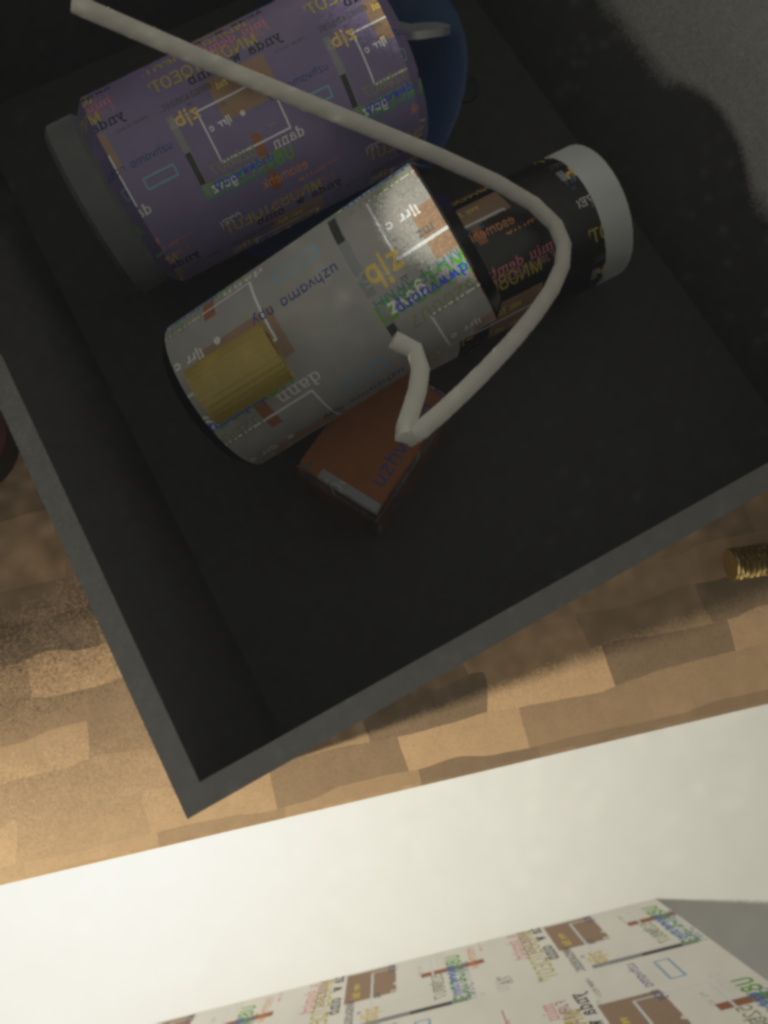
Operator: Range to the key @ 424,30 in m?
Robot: 0.347 meters from the camera.
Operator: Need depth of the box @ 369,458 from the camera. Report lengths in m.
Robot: Roughly 0.328 meters from the viewpoint.
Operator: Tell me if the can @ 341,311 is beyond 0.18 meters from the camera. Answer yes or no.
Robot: Yes.
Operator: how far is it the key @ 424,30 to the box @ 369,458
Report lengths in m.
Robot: It's about 0.199 meters.
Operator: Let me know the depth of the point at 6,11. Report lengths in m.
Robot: 0.388 meters, roughly.
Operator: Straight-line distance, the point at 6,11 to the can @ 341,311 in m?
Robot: Approximately 0.282 meters.
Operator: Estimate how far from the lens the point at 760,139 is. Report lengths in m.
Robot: Roughly 0.308 meters from the viewpoint.
